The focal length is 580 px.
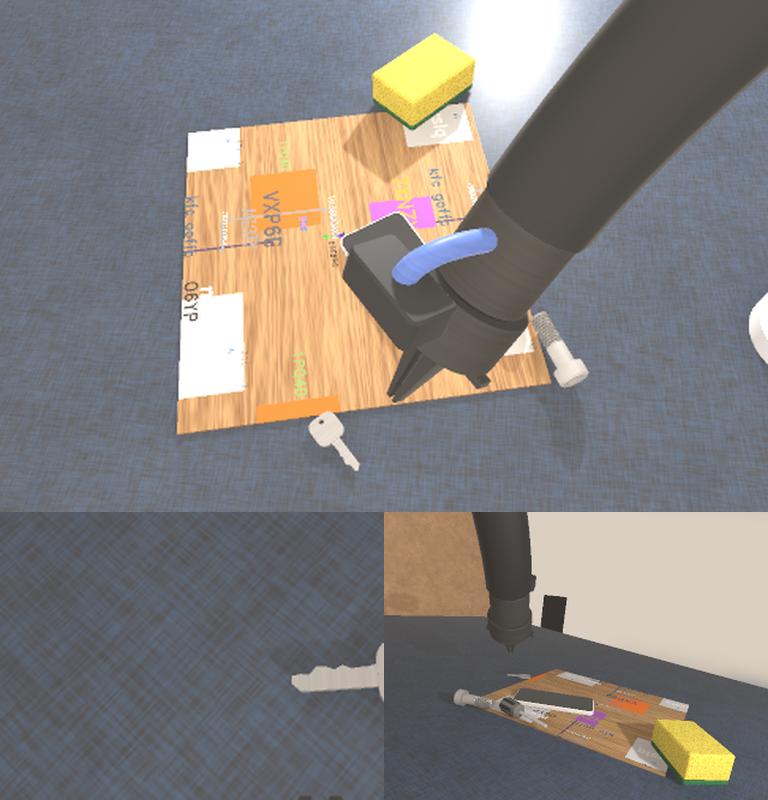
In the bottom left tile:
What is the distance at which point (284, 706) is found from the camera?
19.4cm

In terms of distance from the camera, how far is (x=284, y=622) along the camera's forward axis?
20.2 cm

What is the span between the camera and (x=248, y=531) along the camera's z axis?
0.705ft

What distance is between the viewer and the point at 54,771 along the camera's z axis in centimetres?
20.8

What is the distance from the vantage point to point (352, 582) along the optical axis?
0.200 m

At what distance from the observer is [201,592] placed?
0.213 meters

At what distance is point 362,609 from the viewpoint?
19.6 centimetres
